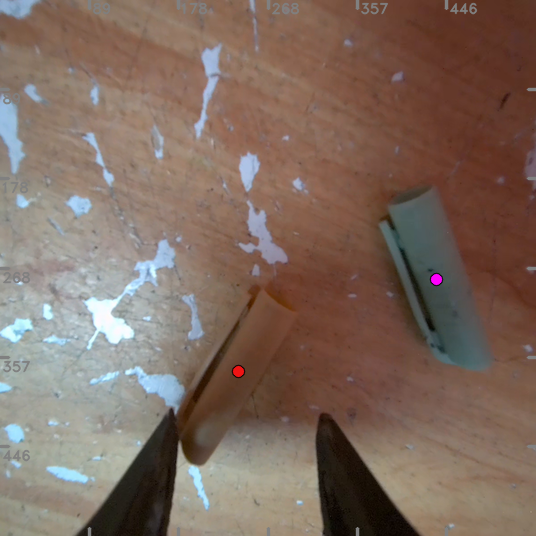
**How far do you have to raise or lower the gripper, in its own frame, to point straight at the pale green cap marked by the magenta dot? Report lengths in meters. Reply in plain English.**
0.043 metres up in the tool frame.

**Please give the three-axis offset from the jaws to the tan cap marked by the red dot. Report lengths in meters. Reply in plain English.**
0.002 metres to the left, 0.017 metres up and 0.007 metres forward, relative to the hand.

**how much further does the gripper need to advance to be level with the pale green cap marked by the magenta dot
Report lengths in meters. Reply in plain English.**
Around 0.014 metres forward.

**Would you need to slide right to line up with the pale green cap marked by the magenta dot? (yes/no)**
yes

